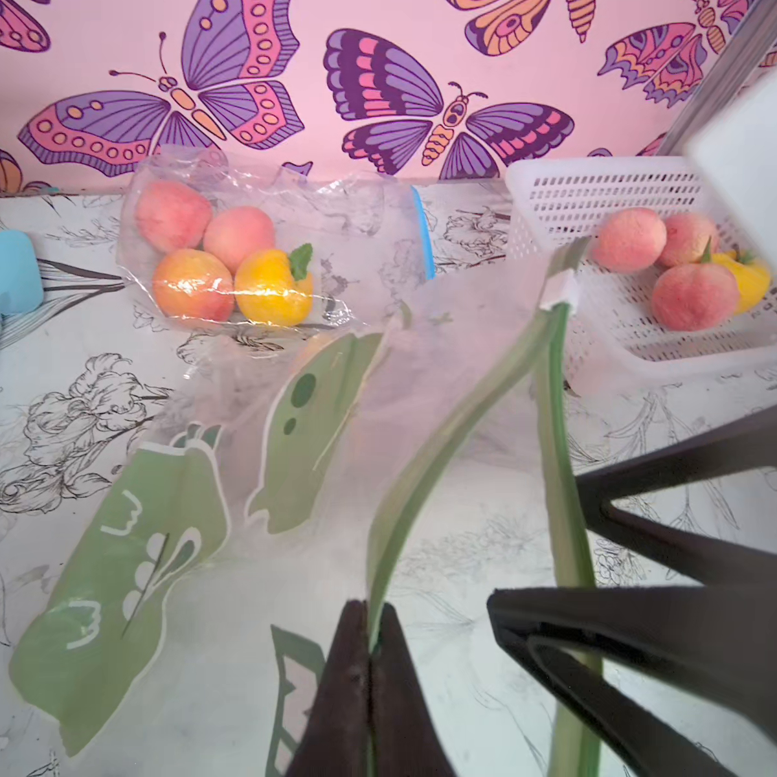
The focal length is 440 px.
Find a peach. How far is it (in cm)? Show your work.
Pixel: (191, 284)
Opposite edges: (191, 317), (197, 251)
Apparent span = √((197 - 191)² + (317 - 251)²) = 66 px
Actual span ≈ 5.5 cm
Depth = focal length × actual span / apparent span = 440 × 5.5 / 66 = 36.7 cm
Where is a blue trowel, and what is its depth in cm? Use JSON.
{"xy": [0, 284], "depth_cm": 39.9}
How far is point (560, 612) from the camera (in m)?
0.100
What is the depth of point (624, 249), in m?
0.513
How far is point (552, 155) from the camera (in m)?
0.668
